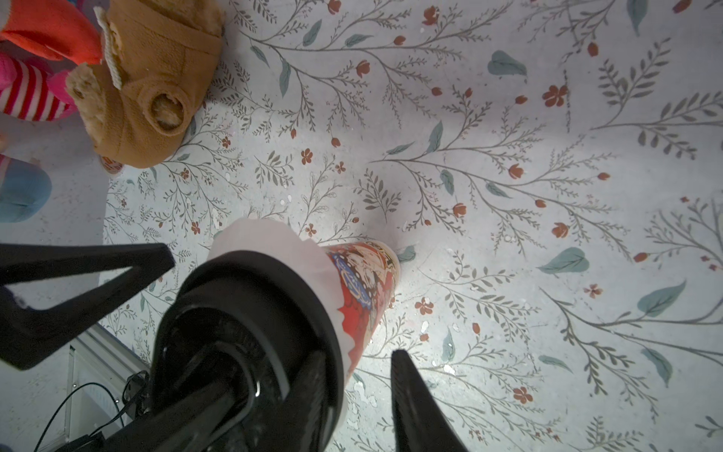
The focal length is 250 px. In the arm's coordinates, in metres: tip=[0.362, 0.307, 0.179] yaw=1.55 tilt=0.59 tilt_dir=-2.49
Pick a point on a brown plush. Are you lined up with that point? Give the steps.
Brown plush: pixel (164, 41)
Going straight down, the gripper lands at: (424, 274)
Error right in the image ≈ -0.260 m
Error up in the image ≈ 0.223 m
Image right, in the arm's axes = (cos(yaw), sin(yaw)) = (cos(1.55), sin(1.55)) = (0.021, 1.000)
Image up, in the arm's axes = (-sin(yaw), cos(yaw)) = (-1.000, 0.021)
Move = error right × image right + error up × image up = -0.260 × (0.021, 1.000) + 0.223 × (-1.000, 0.021) = (-0.228, -0.255) m
New position = tip + move = (0.362, 0.307) + (-0.228, -0.255) = (0.134, 0.052) m
Length of the move = √((-0.228)² + (-0.255)²) = 0.342 m
Lined up (within 0.02 m)? 0.342 ≥ 0.02, so no
